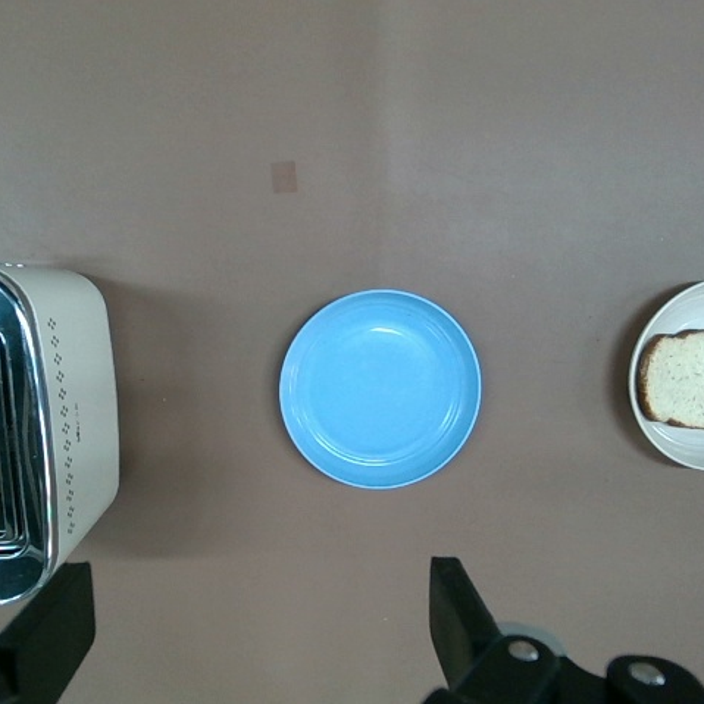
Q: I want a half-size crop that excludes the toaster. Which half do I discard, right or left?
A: Left
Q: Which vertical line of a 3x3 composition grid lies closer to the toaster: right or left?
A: Left
